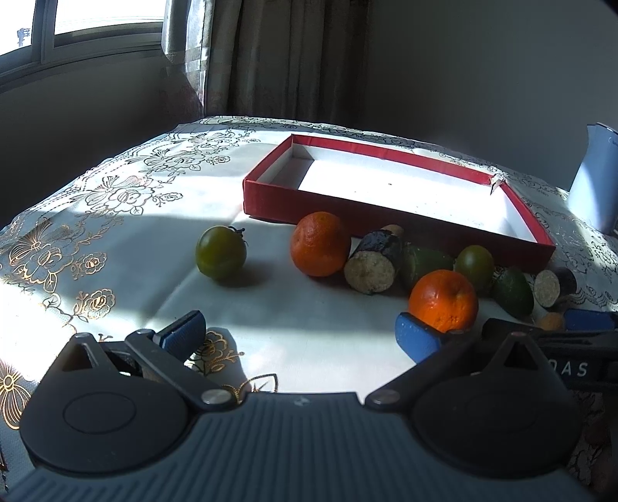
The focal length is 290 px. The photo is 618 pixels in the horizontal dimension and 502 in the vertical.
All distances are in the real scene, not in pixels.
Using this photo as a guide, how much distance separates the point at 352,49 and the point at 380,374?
1.333m

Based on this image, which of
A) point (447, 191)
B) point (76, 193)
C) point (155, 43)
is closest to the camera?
point (76, 193)

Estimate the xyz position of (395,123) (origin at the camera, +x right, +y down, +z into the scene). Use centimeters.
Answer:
(42.8, -55.7, 118.8)

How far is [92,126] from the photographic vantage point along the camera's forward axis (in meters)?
0.559

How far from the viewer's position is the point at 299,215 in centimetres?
23.8

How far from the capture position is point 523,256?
21.1cm

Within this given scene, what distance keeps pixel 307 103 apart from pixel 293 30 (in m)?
0.271

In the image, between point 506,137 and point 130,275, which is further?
point 506,137

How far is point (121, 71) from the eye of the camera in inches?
21.95

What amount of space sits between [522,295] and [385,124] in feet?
4.012

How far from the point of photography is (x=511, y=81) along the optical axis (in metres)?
0.847

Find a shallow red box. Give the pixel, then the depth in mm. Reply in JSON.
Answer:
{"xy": [262, 197], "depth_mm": 237}

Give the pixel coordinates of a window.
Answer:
(77, 23)

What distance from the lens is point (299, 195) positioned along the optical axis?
22.7 centimetres

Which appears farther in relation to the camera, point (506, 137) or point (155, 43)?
point (506, 137)

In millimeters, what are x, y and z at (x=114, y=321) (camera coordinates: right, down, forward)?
(-112, 46, 142)

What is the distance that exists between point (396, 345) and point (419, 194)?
0.757ft

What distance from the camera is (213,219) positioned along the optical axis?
247 millimetres

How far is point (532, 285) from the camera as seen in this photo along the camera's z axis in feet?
0.674
